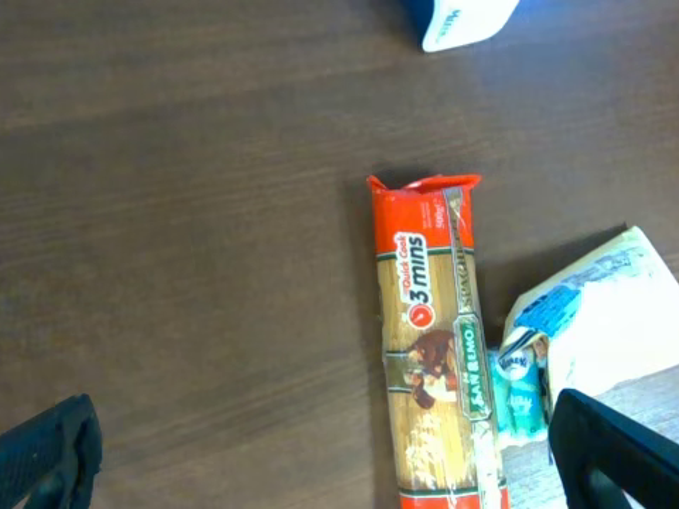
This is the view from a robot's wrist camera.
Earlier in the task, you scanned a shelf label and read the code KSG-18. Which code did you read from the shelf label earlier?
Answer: KSG-18
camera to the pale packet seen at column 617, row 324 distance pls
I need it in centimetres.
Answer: around 37.0cm
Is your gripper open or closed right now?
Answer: Your gripper is open, with its two fingers wide apart.
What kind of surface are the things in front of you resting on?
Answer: A brown wood-grain surface
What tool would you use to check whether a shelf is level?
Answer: A spirit level
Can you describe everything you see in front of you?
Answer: A long packet of San Remo pasta with red ends lies on a brown wood-grain surface. To its right are a mostly white packet with blue markings and a smaller teal one, and part of a blue and white item shows at the top edge. Black gripper fingers show at the lower left and lower right.
